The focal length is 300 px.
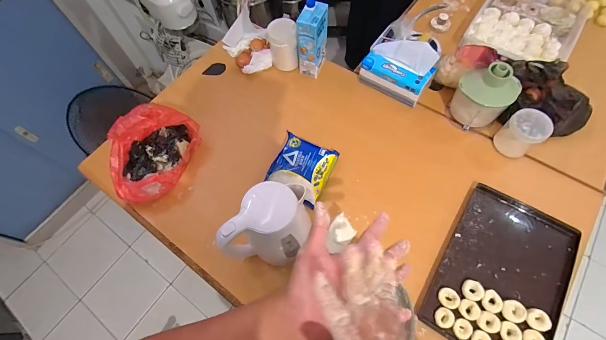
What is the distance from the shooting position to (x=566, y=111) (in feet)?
2.443

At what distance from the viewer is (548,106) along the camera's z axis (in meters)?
0.783

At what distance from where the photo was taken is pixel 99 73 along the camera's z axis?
4.550 feet

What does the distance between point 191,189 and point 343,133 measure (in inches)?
19.59

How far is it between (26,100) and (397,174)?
1555 millimetres

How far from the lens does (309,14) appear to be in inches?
31.93

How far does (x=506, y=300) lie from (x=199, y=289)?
1253mm

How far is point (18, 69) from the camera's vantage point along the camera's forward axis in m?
1.171

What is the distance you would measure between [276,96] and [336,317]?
0.790m

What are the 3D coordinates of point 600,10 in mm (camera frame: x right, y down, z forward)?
(951, -511, 968)

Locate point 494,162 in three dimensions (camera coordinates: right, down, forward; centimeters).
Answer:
(51.3, -2.0, 81.1)

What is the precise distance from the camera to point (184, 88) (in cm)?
94.2

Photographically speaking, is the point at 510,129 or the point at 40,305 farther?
the point at 40,305

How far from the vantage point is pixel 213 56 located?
3.148ft

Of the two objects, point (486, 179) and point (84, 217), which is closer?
point (486, 179)

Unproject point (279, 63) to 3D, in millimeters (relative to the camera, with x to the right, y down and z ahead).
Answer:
(-73, -332, 942)

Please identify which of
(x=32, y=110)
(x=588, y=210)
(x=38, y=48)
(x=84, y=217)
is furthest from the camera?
(x=84, y=217)

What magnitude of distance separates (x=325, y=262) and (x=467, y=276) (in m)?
0.506

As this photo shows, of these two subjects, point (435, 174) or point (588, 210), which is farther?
point (435, 174)

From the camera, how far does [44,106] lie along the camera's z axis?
4.516 feet

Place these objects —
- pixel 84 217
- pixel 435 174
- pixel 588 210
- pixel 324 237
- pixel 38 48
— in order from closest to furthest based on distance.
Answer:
pixel 324 237
pixel 588 210
pixel 435 174
pixel 38 48
pixel 84 217

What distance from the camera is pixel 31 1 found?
1.033 m

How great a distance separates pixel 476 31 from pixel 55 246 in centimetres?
197.2
